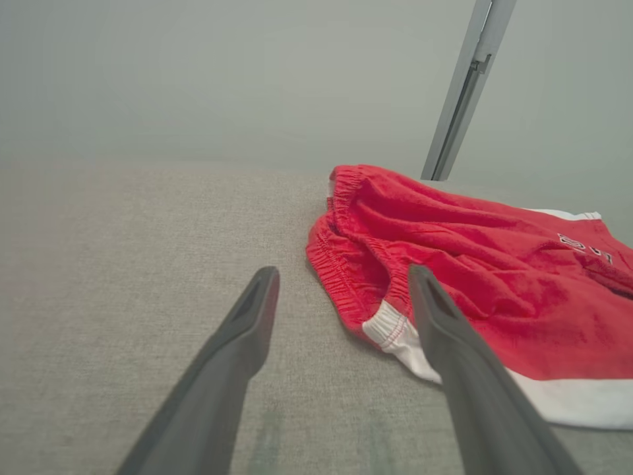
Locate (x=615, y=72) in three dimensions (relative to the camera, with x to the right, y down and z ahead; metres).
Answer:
(0.616, -0.344, 0.606)

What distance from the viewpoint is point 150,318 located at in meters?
0.187

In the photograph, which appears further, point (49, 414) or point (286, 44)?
point (286, 44)

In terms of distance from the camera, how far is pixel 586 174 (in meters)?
0.743

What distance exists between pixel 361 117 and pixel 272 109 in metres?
0.170

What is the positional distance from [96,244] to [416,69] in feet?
1.921

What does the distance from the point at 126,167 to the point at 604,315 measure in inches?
16.64

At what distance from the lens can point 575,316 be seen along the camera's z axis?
6.61 inches

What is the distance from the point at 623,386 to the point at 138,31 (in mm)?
712

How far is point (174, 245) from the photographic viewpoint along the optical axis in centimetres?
24.2

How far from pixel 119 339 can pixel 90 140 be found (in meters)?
0.589

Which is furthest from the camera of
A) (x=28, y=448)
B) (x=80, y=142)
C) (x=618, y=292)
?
(x=80, y=142)

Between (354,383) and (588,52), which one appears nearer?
(354,383)

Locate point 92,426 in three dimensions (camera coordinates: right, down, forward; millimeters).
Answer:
(-96, 81, 141)

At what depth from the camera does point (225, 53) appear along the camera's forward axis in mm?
564

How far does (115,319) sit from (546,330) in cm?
24.4

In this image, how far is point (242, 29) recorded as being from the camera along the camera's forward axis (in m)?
0.545

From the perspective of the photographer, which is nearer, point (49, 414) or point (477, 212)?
point (49, 414)

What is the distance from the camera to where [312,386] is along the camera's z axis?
0.525 feet

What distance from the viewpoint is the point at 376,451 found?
13.9cm

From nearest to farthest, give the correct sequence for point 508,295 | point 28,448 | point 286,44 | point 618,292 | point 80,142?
point 28,448
point 508,295
point 618,292
point 286,44
point 80,142

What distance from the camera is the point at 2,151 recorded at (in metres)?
0.619

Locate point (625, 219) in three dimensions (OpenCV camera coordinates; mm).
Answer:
(407, -25, 382)
